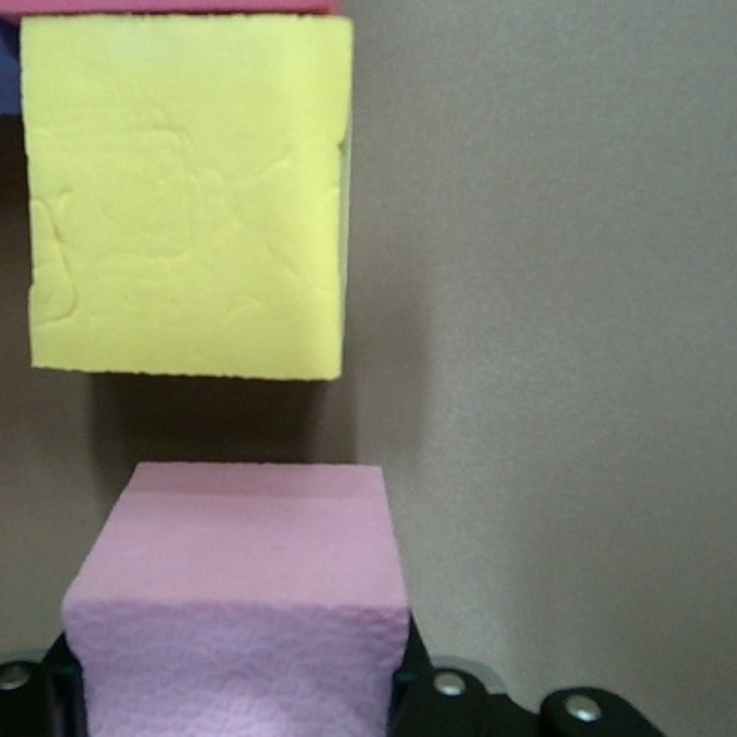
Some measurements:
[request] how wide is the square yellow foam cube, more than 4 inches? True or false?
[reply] False
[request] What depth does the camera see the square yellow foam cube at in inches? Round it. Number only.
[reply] 5
